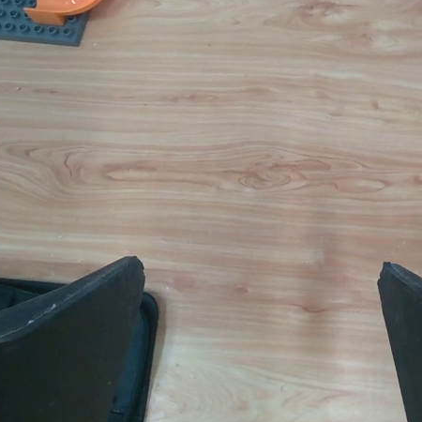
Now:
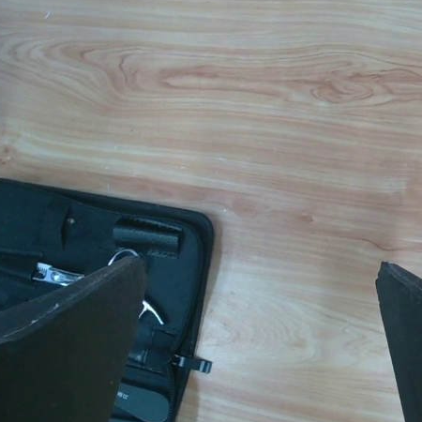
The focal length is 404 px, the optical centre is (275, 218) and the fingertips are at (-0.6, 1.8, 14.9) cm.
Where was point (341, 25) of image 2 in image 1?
[260, 126]
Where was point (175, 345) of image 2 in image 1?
out of view
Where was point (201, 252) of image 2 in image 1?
[146, 329]
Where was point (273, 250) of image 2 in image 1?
[213, 321]
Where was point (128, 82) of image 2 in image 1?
[72, 177]
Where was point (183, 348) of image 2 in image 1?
out of view
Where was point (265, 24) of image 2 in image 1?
[196, 125]
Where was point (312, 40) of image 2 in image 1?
[237, 138]
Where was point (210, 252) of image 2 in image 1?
[155, 328]
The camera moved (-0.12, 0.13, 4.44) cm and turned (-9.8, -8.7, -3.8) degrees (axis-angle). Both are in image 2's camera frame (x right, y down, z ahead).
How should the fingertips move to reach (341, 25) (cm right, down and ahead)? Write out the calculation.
Match in image 1: (260, 126)
Lens distortion: small
Without the rotation = (260, 126) rotated by (9.8, 8.7, 3.8) degrees = (332, 50)
Shift in y = 50 − 25 = 25 px
Pixels from centre = 50 − 218 = -168 px
Depth = (focal length × move down − pixels from centre × move ahead) ÷ shift = (404 × 0.13 − (-168) × 4.44) ÷ 25 = (52.52 − (-745.92)) ÷ 25 = 798.44 ÷ 25 = 31.9 cm
Right of the camera ≈ 5.3 cm
Down from the camera ≈ -15.4 cm
Offset = (right, down, depth) − fingertips = (5.3, -15.4, 31.9) − (-0.6, 1.8, 14.9) = (5.9, -17.2, 17.0) cm
Would the fingertips close on that exact spot? no
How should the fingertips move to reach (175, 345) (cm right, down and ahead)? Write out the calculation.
Match in image 1: out of view, so can't triangulate
Depth ≈ 29.4 cm
Right of the camera = (x − centre x) × depth ÷ focal length = (175 − 275) × 29.4 ÷ 404 = -7.3 cm
Down from the camera = (y − centre y) × depth ÷ focal length = (345 − 218) × 29.4 ÷ 404 = 9.2 cm
Offset = (right, down, depth) − fingertips = (-7.3, 9.2, 29.4) − (-0.6, 1.8, 14.9) = (-6.7, 7.4, 14.5) cm
Would the fingertips close on that exact spot? no
